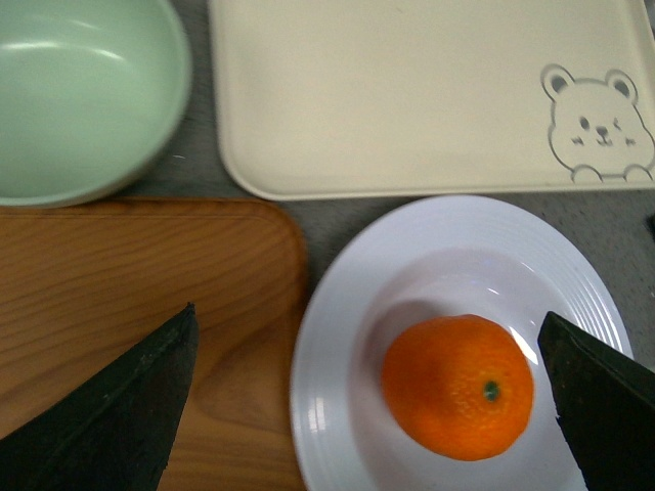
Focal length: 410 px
approach-axis distance from fingertips to the orange: 0.047 m
L/R of the orange w.r.t. gripper: right
the plate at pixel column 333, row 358 left/right from fingers: left 0.007 m
the plate depth (from camera): 0.210 m
